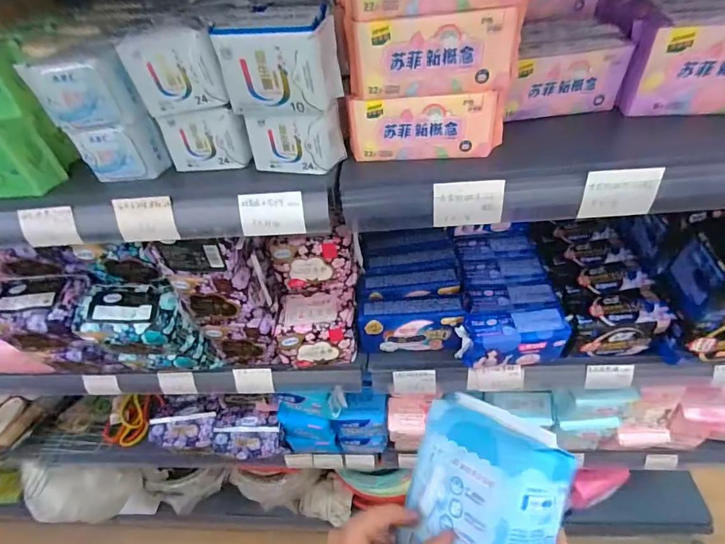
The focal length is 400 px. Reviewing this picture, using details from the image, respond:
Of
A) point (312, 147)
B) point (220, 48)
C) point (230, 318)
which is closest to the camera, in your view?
point (220, 48)

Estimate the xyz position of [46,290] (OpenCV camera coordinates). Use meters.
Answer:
(-0.473, 0.028, 0.601)

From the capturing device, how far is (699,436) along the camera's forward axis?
31.03 inches

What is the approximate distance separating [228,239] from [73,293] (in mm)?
286

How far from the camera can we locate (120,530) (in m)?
1.293

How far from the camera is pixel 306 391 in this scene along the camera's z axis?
76.6 centimetres

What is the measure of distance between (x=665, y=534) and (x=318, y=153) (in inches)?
59.99

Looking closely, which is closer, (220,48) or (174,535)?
(220,48)

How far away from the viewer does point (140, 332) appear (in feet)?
1.871

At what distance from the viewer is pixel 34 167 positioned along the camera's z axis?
1.501 feet

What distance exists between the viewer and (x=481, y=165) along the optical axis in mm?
485

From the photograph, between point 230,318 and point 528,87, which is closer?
point 528,87

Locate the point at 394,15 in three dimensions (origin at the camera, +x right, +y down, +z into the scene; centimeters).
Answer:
(2.8, -22.8, 36.5)

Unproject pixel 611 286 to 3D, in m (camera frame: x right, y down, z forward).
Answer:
(0.388, 0.024, 0.623)

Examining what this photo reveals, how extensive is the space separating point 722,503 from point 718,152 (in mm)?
1411

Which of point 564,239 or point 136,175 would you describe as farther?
point 564,239

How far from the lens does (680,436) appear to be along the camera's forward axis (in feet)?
2.582

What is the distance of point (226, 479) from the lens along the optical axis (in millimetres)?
1177

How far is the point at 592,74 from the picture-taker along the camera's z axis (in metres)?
0.458

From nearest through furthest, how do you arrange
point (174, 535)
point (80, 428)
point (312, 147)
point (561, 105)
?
point (312, 147)
point (561, 105)
point (80, 428)
point (174, 535)

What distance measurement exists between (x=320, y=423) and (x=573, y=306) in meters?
0.539

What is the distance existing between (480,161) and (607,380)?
0.421 m

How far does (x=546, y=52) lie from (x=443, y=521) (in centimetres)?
47.6
